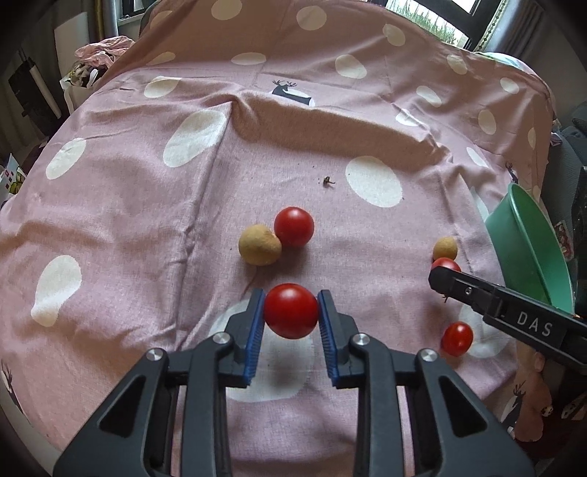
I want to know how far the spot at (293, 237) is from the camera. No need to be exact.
15 centimeters

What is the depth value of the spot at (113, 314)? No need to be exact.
9 centimeters

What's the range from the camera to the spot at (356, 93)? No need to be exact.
31 centimeters

